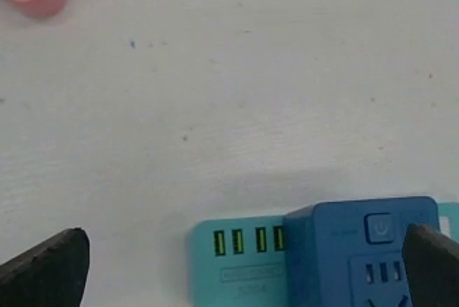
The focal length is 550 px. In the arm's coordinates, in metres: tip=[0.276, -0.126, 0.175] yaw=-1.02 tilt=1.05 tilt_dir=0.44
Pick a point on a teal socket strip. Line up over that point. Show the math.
Teal socket strip: at (238, 267)
Spot straight below the gripper: (207, 243)
Error right in the image ≈ 0.016 m
Error up in the image ≈ -0.012 m
Image right, in the arm's axes = (cos(yaw), sin(yaw)) = (cos(-1.02), sin(-1.02)) = (0.523, -0.852)
Image up, in the arm's axes = (-sin(yaw), cos(yaw)) = (0.852, 0.523)
Move = error right × image right + error up × image up = 0.016 × (0.523, -0.852) + (-0.012) × (0.852, 0.523) = (-0.002, -0.020) m
Goal = tip + move = (0.276, -0.126) + (-0.002, -0.020) = (0.274, -0.146) m
Length of the move = √((-0.002)² + (-0.020)²) = 0.02010 m
Lined up already (within 0.02 m)? 0.02010 ≥ 0.02, so no
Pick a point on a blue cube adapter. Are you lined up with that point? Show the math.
Blue cube adapter: at (364, 269)
Spot straight below the gripper: (207, 243)
Error right in the image ≈ 0.061 m
Error up in the image ≈ -0.012 m
Image right, in the arm's axes = (cos(yaw), sin(yaw)) = (cos(-1.02), sin(-1.02)) = (0.523, -0.852)
Image up, in the arm's axes = (-sin(yaw), cos(yaw)) = (0.852, 0.523)
Move = error right × image right + error up × image up = 0.061 × (0.523, -0.852) + (-0.012) × (0.852, 0.523) = (0.022, -0.058) m
Goal = tip + move = (0.276, -0.126) + (0.022, -0.058) = (0.298, -0.184) m
Length of the move = √(0.022² + (-0.058)²) = 0.062 m
Lined up (within 0.02 m)? 0.062 ≥ 0.02, so no
